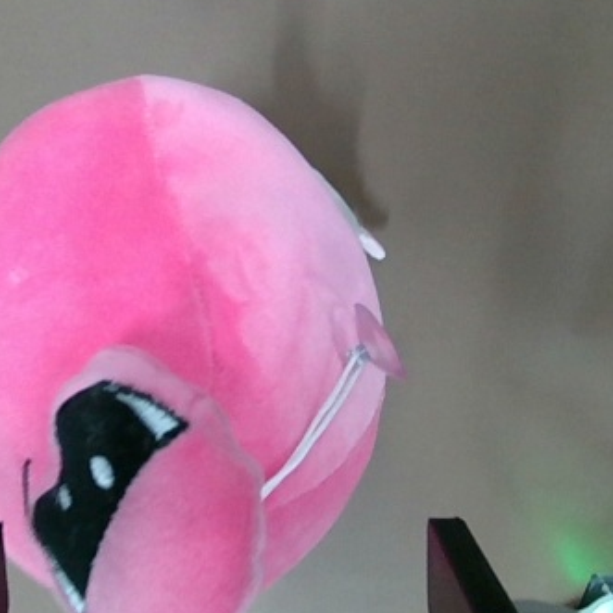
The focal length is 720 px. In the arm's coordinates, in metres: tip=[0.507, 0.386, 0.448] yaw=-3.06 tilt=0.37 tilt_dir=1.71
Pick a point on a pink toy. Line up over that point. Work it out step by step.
Pink toy: pixel (80, 306)
Spot straight below the gripper: (216, 532)
Error right in the image ≈ -0.035 m
Error up in the image ≈ 0.034 m
Image right, in the arm's axes = (cos(yaw), sin(yaw)) = (cos(-3.06), sin(-3.06)) = (-0.997, -0.082)
Image up, in the arm's axes = (-sin(yaw), cos(yaw)) = (0.082, -0.997)
Move = error right * image right + error up * image up = -0.035 * (-0.997, -0.082) + 0.034 * (0.082, -0.997) = (0.038, -0.031) m
Goal = tip + move = (0.507, 0.386) + (0.038, -0.031) = (0.545, 0.355) m
Distance to move = sqrt(0.038^2 + (-0.031)^2) = 0.049 m
Lined up before the move (within 0.02 m)? 0.049 >= 0.02, so no
